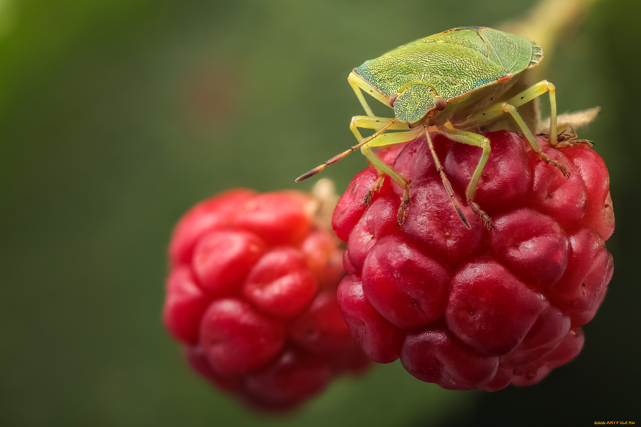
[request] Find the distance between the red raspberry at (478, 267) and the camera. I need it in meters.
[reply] It's about 0.03 meters away.
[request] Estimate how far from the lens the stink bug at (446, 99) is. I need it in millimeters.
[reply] Looks like 33 millimeters.
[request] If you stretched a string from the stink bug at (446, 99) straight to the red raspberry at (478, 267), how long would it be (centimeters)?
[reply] roughly 1 centimeter
